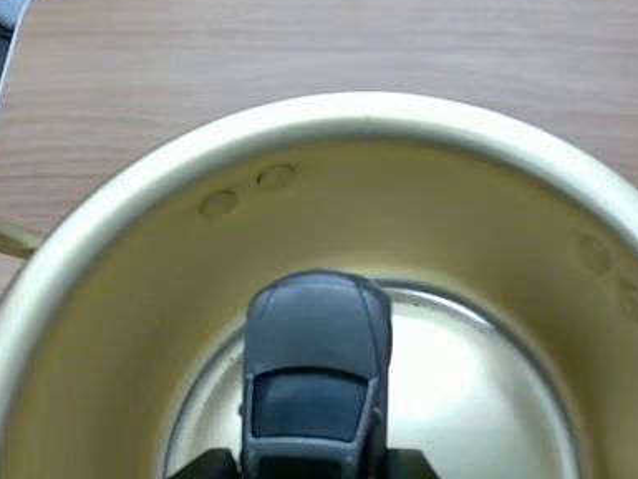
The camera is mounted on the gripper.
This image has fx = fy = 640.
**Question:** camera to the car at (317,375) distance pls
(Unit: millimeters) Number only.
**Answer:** 105

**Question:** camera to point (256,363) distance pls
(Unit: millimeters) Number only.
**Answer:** 107

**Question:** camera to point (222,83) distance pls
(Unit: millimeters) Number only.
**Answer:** 248

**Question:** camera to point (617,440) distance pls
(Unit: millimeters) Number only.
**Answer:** 153

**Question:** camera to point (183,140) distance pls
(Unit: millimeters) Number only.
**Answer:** 153

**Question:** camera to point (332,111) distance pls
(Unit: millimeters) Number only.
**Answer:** 148

